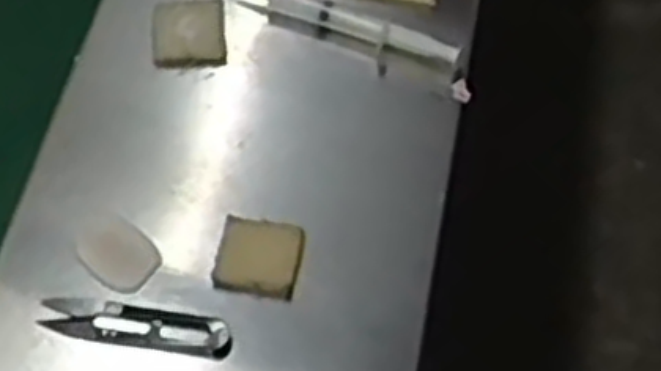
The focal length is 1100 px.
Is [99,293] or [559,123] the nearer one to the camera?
[99,293]

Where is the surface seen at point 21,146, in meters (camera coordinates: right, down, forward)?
(-0.195, -0.024, 0.689)

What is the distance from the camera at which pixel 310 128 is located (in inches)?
26.61

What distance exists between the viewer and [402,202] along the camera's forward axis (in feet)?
2.113

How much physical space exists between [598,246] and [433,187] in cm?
88.6

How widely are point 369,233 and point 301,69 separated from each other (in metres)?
0.131

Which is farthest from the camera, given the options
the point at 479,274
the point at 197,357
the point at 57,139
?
the point at 479,274

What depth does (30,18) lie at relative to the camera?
2.275 feet

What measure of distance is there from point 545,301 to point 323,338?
2.851 ft

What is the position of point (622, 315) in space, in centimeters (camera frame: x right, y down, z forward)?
(38.4, 17.1, 146.9)

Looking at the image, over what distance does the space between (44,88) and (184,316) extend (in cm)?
19.3

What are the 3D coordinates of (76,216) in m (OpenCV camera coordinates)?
(-0.145, 0.017, 0.622)

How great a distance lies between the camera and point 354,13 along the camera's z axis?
2.312ft

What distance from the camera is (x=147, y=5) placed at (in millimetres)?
714

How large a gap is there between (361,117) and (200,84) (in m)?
0.104

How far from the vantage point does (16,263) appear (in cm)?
60.4

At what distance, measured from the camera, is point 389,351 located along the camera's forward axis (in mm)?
595

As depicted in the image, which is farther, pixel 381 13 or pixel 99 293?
pixel 381 13

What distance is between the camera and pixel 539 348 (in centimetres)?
137.8

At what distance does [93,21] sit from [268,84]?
12.2 centimetres

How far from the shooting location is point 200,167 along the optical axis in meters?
0.653

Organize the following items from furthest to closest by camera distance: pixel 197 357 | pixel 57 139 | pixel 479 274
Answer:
pixel 479 274 > pixel 57 139 > pixel 197 357
